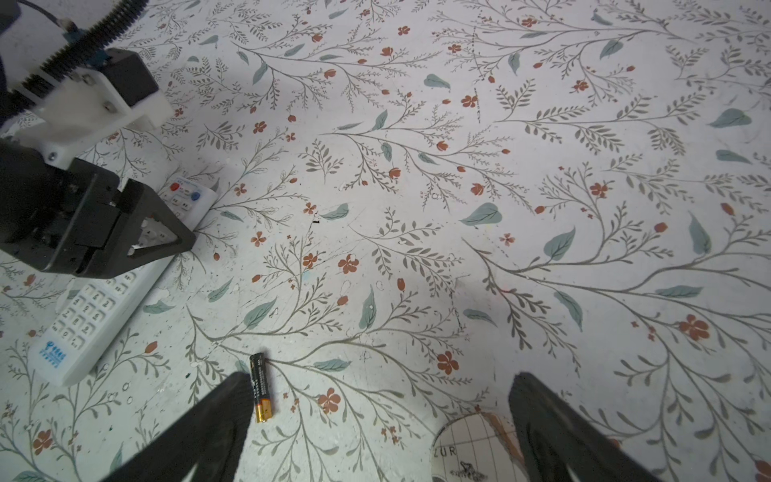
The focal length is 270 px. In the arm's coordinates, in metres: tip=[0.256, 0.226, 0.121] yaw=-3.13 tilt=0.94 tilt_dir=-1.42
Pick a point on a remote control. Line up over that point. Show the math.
Remote control: at (65, 354)
Going straight down, the gripper lands at: (408, 381)
Error right in the picture ≈ -0.277 m
Error up in the picture ≈ 0.021 m
Picture right, in the arm's axes = (cos(yaw), sin(yaw)) = (cos(-3.13), sin(-3.13)) = (-1.000, -0.012)
Picture up, in the arm's axes = (-sin(yaw), cos(yaw)) = (0.012, -1.000)
Move = error right * picture right + error up * picture up = -0.277 * (-1.000, -0.012) + 0.021 * (0.012, -1.000) = (0.277, -0.018) m
New position = tip + move = (0.256, 0.226) + (0.277, -0.018) = (0.533, 0.208) m
Distance to move = sqrt(0.277^2 + (-0.018)^2) = 0.278 m
Lined up before moving (within 0.02 m)? 0.278 >= 0.02, so no
